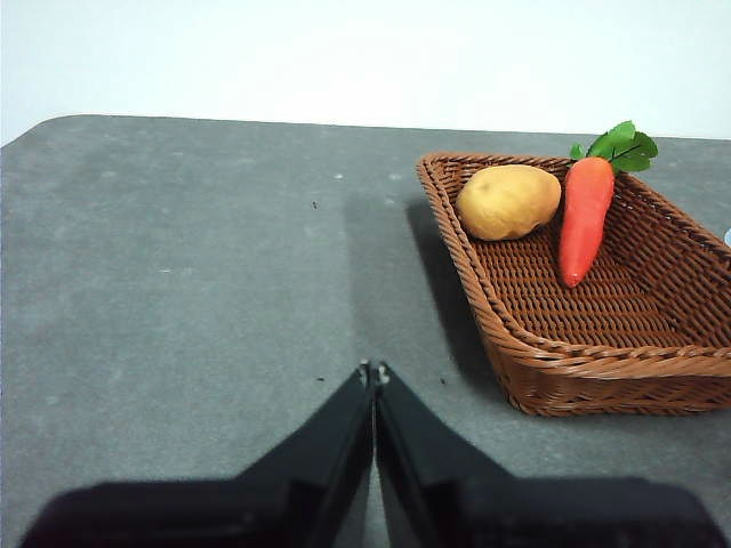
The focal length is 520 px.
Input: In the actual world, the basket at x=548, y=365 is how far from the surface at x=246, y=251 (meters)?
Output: Looks like 0.267 meters.
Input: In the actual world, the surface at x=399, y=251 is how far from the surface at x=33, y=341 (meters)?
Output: Looks like 0.267 meters.
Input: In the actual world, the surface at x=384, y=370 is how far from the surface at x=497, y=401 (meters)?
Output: Looks like 0.196 meters.
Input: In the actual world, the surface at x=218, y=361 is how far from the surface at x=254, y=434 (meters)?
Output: Looks like 0.061 meters.
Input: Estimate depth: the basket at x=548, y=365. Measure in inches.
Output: Estimated at 9.4 inches.
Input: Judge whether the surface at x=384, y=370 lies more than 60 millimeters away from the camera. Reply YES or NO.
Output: YES
